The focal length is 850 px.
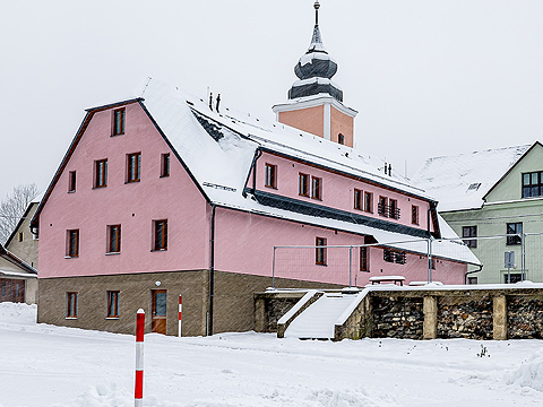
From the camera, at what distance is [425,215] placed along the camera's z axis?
44.2 metres

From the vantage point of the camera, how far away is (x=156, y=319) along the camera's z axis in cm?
2924

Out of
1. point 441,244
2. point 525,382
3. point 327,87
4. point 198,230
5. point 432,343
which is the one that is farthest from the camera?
point 327,87

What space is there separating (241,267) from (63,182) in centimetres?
889

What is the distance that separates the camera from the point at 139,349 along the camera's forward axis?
7.48 m

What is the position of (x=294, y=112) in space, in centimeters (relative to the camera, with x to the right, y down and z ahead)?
(165, -658, 6191)

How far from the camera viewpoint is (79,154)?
33.5 m

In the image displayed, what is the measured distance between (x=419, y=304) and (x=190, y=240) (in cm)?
875

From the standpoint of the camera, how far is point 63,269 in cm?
3289

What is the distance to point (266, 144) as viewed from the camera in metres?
33.0

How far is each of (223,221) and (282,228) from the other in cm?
349

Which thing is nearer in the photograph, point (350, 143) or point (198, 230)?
point (198, 230)

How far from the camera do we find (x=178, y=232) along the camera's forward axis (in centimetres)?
2949

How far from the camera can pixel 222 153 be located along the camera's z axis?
1259 inches

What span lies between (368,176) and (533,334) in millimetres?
17288

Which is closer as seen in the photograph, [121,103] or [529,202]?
[121,103]

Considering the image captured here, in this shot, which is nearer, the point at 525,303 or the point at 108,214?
the point at 525,303

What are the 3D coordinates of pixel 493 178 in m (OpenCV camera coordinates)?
(12.92, -1.49, 50.59)

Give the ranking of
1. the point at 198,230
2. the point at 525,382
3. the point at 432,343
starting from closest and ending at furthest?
the point at 525,382
the point at 432,343
the point at 198,230

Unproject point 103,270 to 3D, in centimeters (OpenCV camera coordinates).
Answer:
(-623, 249, 3141)

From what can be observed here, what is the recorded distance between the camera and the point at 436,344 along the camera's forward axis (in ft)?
72.2

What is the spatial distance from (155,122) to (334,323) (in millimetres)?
10983

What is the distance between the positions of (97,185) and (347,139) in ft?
110
